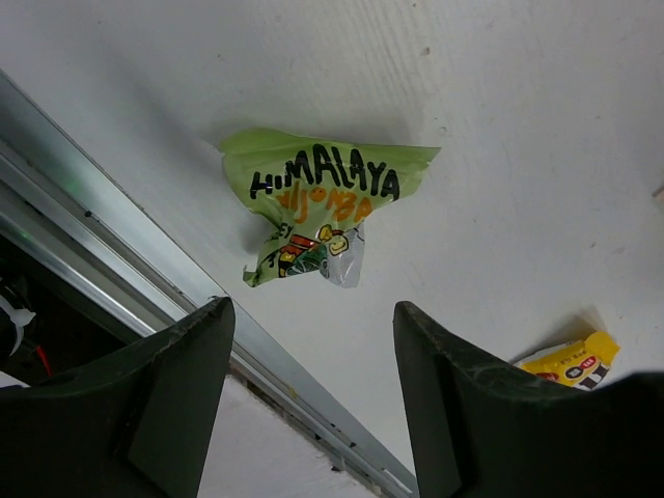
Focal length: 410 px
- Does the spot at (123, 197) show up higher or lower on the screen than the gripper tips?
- higher
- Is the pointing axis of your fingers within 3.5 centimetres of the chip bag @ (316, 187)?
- yes
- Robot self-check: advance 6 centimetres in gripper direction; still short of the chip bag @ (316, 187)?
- no
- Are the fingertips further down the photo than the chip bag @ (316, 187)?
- yes
